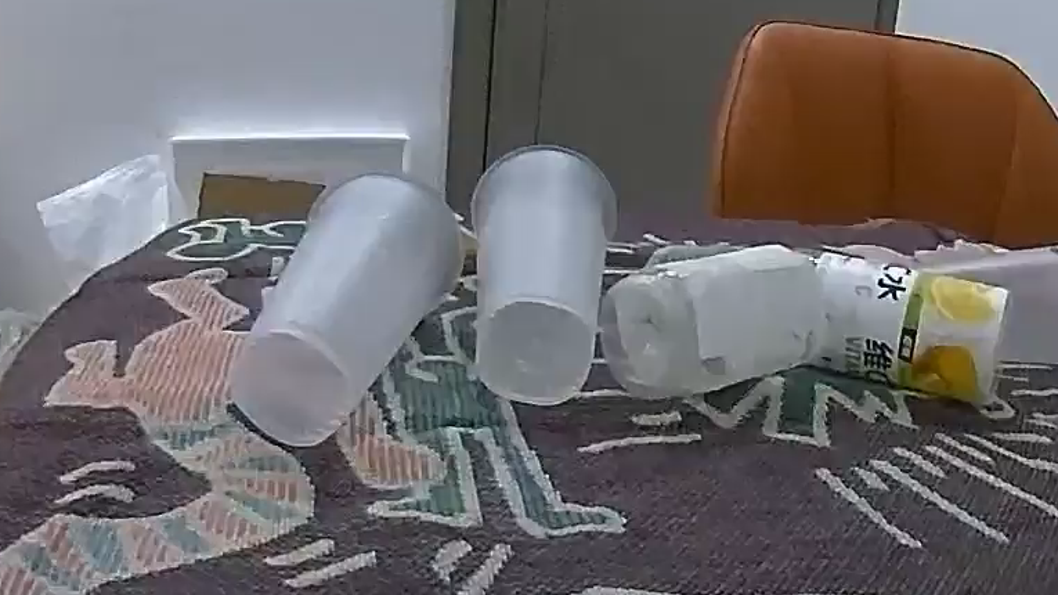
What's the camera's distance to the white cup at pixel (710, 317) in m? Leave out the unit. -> 0.438
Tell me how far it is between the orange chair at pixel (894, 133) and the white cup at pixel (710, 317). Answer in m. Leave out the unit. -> 0.702
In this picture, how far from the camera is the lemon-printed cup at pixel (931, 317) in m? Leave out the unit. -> 0.475
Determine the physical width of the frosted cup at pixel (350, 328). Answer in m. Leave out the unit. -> 0.059
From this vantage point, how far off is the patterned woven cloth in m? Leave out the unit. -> 0.380
